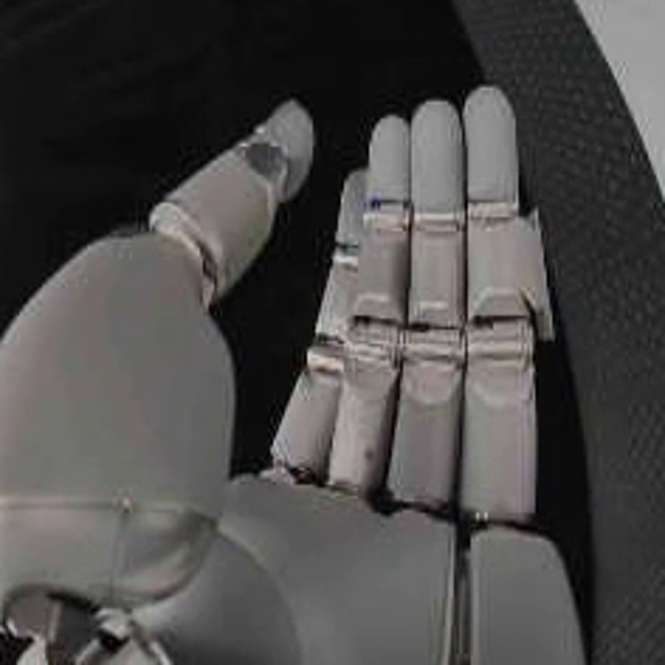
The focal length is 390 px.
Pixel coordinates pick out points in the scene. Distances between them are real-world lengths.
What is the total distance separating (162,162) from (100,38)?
497 mm

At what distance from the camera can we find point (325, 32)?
2.412 ft

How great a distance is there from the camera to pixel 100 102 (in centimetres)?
75.0

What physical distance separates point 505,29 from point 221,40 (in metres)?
0.695

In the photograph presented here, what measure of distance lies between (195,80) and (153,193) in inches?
9.68

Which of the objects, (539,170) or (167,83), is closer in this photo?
(539,170)

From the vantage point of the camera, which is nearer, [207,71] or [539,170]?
[539,170]

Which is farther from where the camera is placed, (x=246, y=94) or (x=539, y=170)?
(x=246, y=94)

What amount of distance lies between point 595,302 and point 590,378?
4.3cm

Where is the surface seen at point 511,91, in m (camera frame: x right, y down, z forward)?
(0.185, -0.180, 0.333)

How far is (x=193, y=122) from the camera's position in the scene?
714 mm

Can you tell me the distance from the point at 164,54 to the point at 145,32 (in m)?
0.127

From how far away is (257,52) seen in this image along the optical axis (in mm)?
737

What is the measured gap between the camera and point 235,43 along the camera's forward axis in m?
0.749

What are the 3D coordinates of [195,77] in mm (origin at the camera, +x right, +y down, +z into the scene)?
(-295, -457, 739)

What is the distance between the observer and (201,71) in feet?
2.428

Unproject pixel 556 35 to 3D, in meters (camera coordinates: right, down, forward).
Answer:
(0.181, -0.169, 0.235)

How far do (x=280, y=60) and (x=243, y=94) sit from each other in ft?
0.337

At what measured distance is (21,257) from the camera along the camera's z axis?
2.180 ft

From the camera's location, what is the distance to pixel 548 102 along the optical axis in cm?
27.2

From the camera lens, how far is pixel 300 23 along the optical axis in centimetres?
74.7
